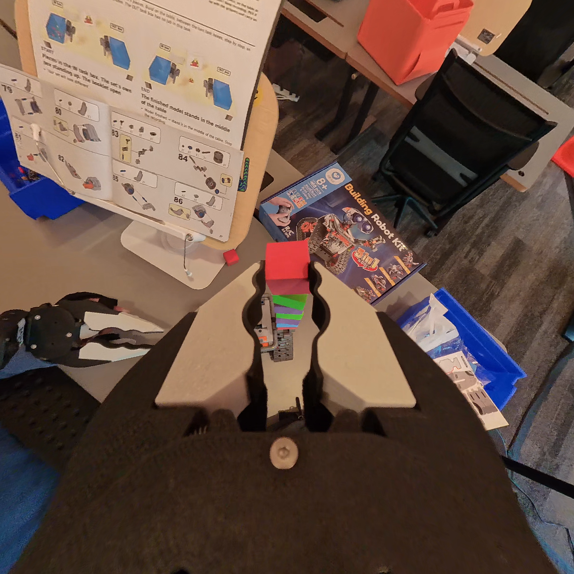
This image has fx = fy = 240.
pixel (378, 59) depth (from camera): 132 centimetres.
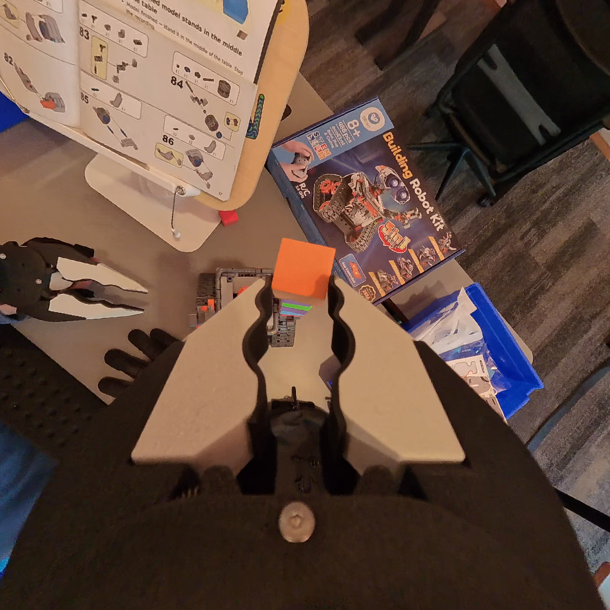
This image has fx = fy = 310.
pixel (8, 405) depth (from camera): 45 centimetres.
